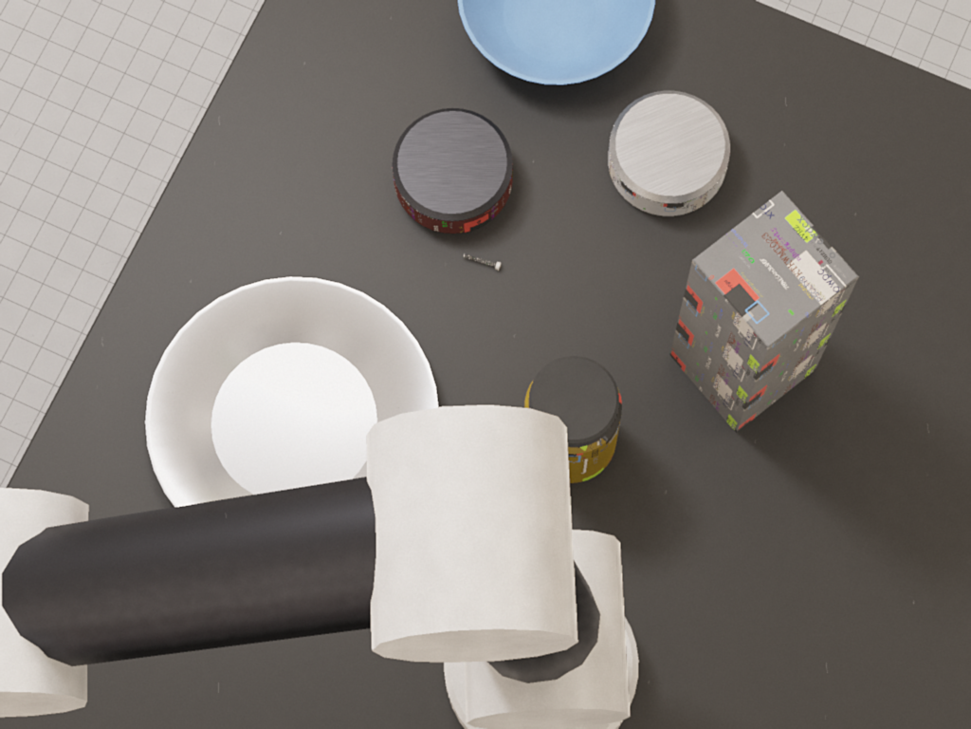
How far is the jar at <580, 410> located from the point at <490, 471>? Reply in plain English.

1.4 feet or so.

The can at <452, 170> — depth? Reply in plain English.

The can at <452, 170> sits about 5.3 feet away.

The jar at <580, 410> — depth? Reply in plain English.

The jar at <580, 410> sits about 4.8 feet away.

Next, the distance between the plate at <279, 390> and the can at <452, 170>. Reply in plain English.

That's roughly 0.6 feet.

